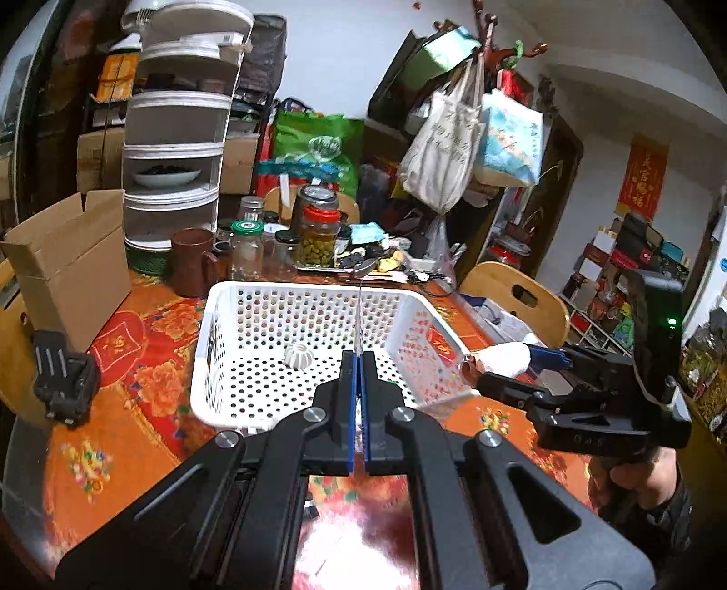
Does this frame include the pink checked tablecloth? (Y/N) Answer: N.
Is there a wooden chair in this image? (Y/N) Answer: Y.
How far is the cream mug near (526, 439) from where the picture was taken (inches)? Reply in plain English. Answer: I can't tell, because I don't see any cream mug.
